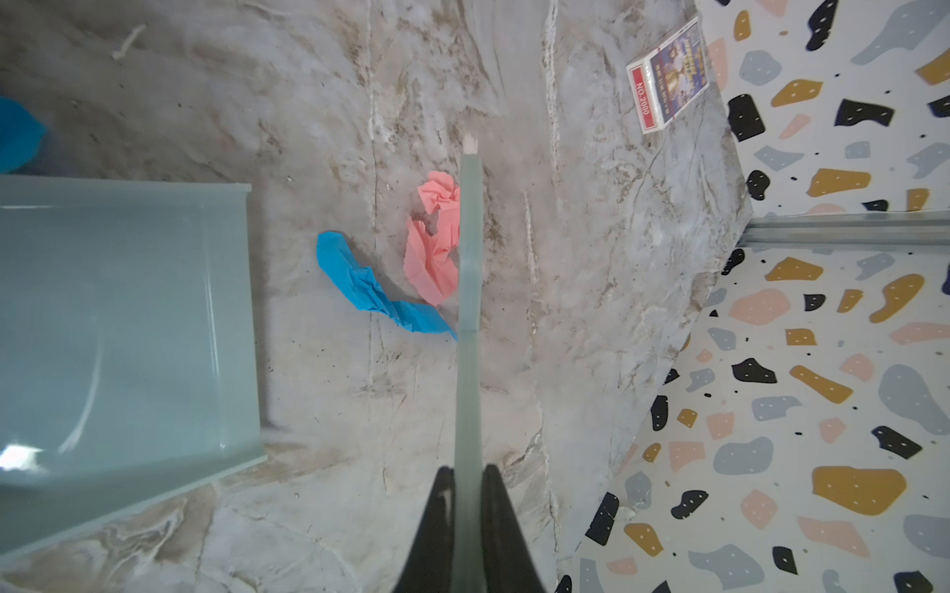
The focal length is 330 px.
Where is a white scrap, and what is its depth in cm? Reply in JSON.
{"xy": [133, 35], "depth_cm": 14.1}
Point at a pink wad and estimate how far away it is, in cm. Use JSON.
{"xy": [430, 268], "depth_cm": 22.4}
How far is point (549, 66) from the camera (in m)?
0.251
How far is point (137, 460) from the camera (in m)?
0.149
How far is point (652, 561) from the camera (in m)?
0.367
